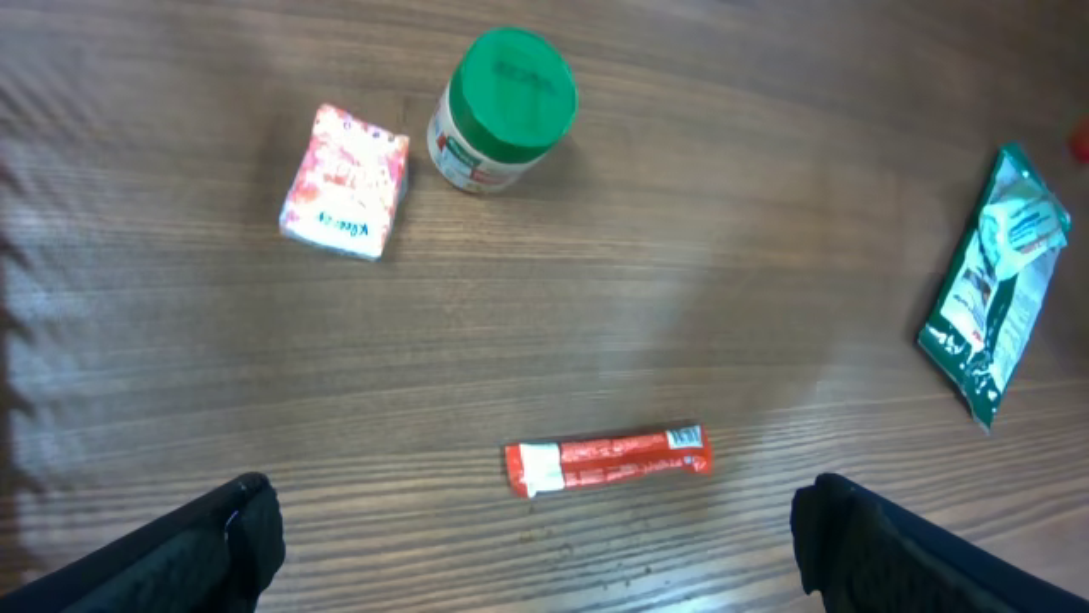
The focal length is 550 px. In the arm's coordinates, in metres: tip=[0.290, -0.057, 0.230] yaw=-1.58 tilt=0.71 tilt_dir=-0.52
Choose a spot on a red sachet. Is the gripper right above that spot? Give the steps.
Red sachet: pixel (550, 467)
Where the gripper would land: (379, 421)
Error right in the image ≈ 0.104 m
Error up in the image ≈ -0.030 m
Image right, in the arm's axes = (cos(yaw), sin(yaw)) = (cos(-1.58), sin(-1.58)) = (-0.009, -1.000)
Image up, in the arm's axes = (-sin(yaw), cos(yaw)) = (1.000, -0.009)
Move = error right × image right + error up × image up = 0.104 × (-0.009, -1.000) + (-0.030) × (1.000, -0.009) = (-0.031, -0.104) m
Goal = tip + move = (0.290, -0.057) + (-0.031, -0.104) = (0.259, -0.161) m
Distance to move = √((-0.031)² + (-0.104)²) = 0.109 m
Lined up (within 0.02 m)? 0.109 ≥ 0.02, so no
